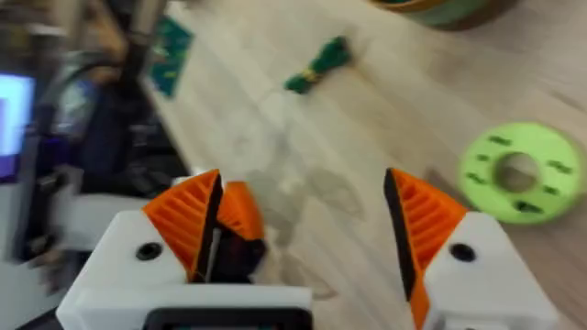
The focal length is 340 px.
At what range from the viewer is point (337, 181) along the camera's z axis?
1.446ft

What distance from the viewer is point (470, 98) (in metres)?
0.33

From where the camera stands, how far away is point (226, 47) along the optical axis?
629 millimetres

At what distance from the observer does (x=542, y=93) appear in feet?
0.95

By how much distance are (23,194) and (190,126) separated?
42.2 cm

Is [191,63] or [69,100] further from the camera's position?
[69,100]

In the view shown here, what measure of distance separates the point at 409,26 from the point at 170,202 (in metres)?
0.34

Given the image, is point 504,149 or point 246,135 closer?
point 504,149

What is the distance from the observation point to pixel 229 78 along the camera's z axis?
0.62 m

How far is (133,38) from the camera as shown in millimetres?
1142

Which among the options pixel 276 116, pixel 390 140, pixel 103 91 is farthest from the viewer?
pixel 103 91

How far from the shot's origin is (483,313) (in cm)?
9.0

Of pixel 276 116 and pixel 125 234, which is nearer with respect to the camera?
pixel 125 234

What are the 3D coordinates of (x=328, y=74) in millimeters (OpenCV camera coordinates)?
(42, -116, 455)

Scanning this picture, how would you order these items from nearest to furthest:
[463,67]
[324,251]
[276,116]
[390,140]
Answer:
[463,67] < [390,140] < [324,251] < [276,116]

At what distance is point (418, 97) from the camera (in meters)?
0.37

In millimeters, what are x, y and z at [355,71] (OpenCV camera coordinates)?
(73, -112, 425)

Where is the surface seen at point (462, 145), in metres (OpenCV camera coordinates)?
(0.165, -0.015, 0.334)

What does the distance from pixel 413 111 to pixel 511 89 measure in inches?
3.72

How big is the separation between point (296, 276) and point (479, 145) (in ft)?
1.00

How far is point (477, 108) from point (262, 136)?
1.051 feet

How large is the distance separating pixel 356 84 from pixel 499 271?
0.35m

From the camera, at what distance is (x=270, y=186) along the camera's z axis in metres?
0.53
